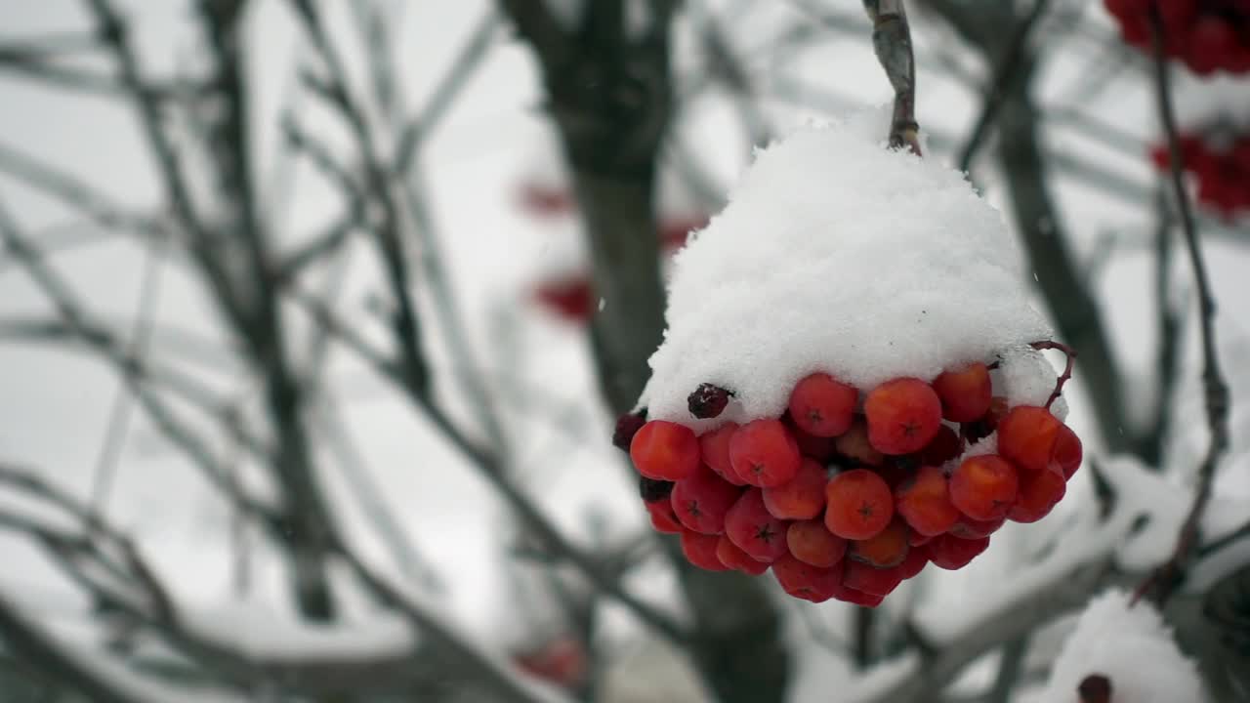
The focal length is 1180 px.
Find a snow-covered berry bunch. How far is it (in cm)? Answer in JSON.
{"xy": [851, 377], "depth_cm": 15.0}
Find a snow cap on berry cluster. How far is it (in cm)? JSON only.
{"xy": [838, 276], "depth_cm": 15.4}
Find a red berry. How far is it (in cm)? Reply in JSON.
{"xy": [901, 415], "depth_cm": 14.1}
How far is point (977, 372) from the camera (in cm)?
14.8
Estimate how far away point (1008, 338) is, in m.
0.150
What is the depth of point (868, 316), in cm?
15.0
